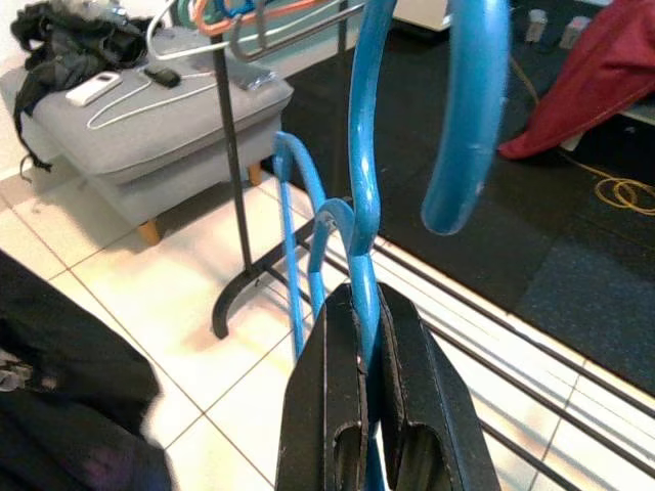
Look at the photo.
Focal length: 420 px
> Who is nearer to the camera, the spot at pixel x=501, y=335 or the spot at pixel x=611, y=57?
The spot at pixel x=501, y=335.
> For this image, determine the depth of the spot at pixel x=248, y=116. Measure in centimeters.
About 95.4 cm.
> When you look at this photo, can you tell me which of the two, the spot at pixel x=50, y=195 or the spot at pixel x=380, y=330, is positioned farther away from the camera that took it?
The spot at pixel x=50, y=195.
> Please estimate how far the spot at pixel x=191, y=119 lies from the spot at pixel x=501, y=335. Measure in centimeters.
About 80.2 cm.
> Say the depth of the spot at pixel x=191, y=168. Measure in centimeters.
About 95.0 cm.
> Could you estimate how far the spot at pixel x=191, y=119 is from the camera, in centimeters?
About 88.3 cm.
